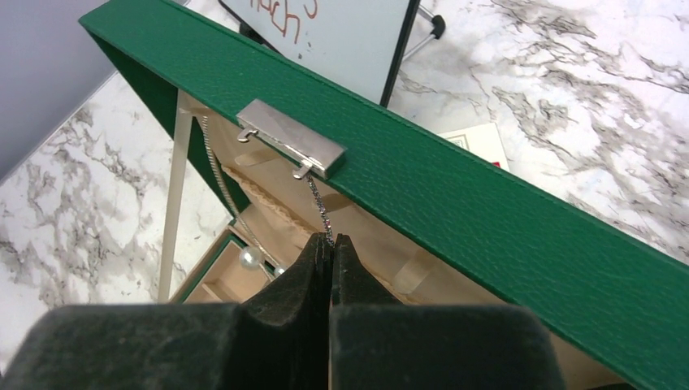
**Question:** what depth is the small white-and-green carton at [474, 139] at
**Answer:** Maybe 277 mm.

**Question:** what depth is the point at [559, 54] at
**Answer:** Maybe 320 mm.

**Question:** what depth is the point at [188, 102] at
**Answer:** Maybe 177 mm.

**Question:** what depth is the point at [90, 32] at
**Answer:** Maybe 135 mm.

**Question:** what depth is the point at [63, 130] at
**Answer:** Maybe 451 mm.

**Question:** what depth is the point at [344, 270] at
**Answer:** Maybe 99 mm.

